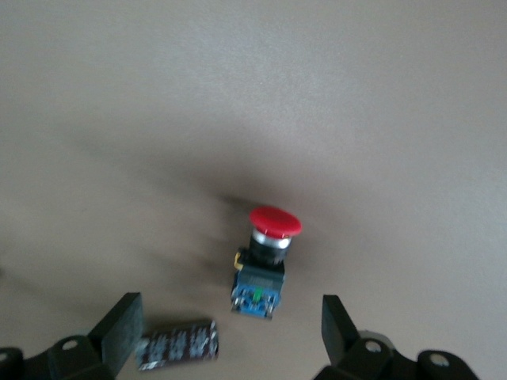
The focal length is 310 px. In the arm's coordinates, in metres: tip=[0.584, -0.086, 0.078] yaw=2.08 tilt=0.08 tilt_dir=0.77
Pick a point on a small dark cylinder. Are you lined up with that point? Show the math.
Small dark cylinder: pixel (178, 345)
Where the gripper would land: (238, 250)
Gap right in the image ≈ -0.050 m
Gap up in the image ≈ -0.077 m
Image right, in the arm's axes = (cos(yaw), sin(yaw)) = (cos(2.08), sin(2.08)) = (-0.487, 0.873)
Image up, in the arm's axes = (-sin(yaw), cos(yaw)) = (-0.873, -0.487)
Move = gap right · image right + gap up · image up = -0.050 · (-0.487, 0.873) + (-0.077) · (-0.873, -0.487) = (0.092, -0.006) m
Target = tip + move = (0.584, -0.086) + (0.092, -0.006) = (0.676, -0.092) m
Length of the move = √(0.092² + (-0.006)²) = 0.092 m
Lined up (within 0.02 m)? 0.092 ≥ 0.02, so no
